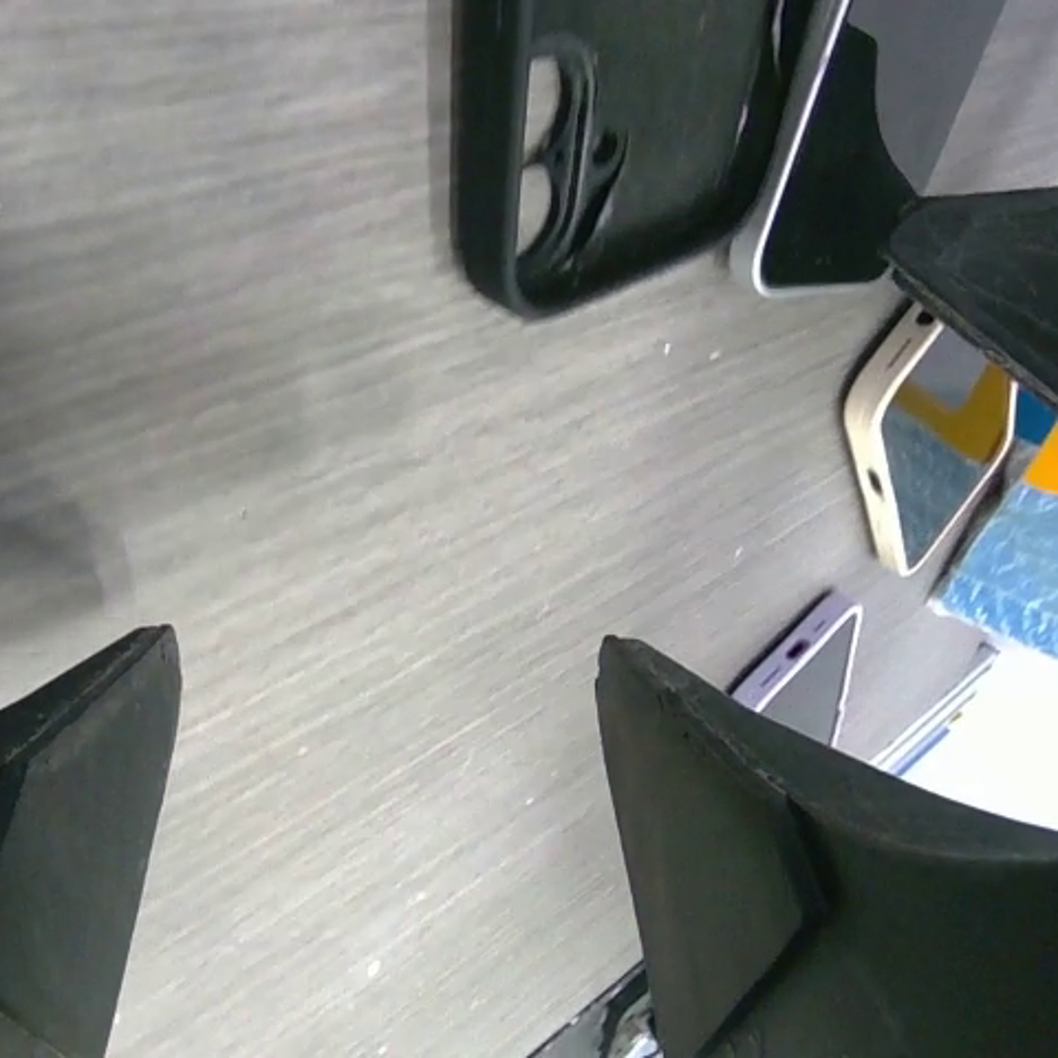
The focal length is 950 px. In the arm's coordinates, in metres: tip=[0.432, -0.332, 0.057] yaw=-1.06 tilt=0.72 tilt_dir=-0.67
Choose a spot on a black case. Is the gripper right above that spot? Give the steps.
Black case: at (677, 67)
Going straight down, the gripper lands at: (262, 547)
Error right in the image ≈ 0.086 m
Error up in the image ≈ 0.071 m
Image right, in the arm's axes = (cos(yaw), sin(yaw)) = (cos(-1.06), sin(-1.06)) = (0.489, -0.872)
Image up, in the arm's axes = (-sin(yaw), cos(yaw)) = (0.872, 0.489)
Move = error right × image right + error up × image up = 0.086 × (0.489, -0.872) + 0.071 × (0.872, 0.489) = (0.104, -0.040) m
Target = tip + move = (0.432, -0.332) + (0.104, -0.040) = (0.536, -0.372) m
Distance to move = √(0.104² + (-0.040)²) = 0.111 m
Lined up (within 0.02 m)? 0.111 ≥ 0.02, so no
